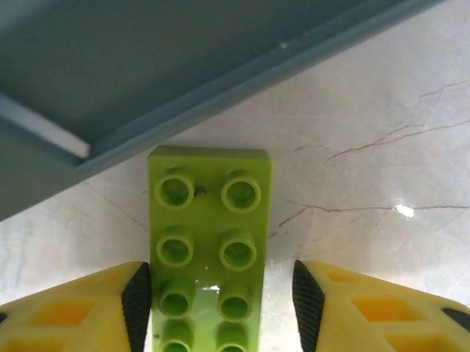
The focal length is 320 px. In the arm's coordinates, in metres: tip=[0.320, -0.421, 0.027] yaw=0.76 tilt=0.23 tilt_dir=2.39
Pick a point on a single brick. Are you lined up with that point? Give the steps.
Single brick: pixel (207, 245)
Going straight down, the gripper lands at: (221, 278)
Offset right in the image: about -0.003 m
Offset up in the image: about 0.014 m
Image right, in the arm's axes = (cos(yaw), sin(yaw)) = (cos(0.76), sin(0.76)) = (0.725, 0.689)
Image up, in the arm's axes = (-sin(yaw), cos(yaw)) = (-0.689, 0.725)
Move = offset right * image right + offset up * image up = -0.003 * (0.725, 0.689) + 0.014 * (-0.689, 0.725) = (-0.012, 0.008) m
New position = tip + move = (0.320, -0.421) + (-0.012, 0.008) = (0.308, -0.413) m
Length of the move = sqrt((-0.012)^2 + 0.008^2) = 0.014 m
Lined up (within 0.02 m)? 0.014 < 0.02, so yes
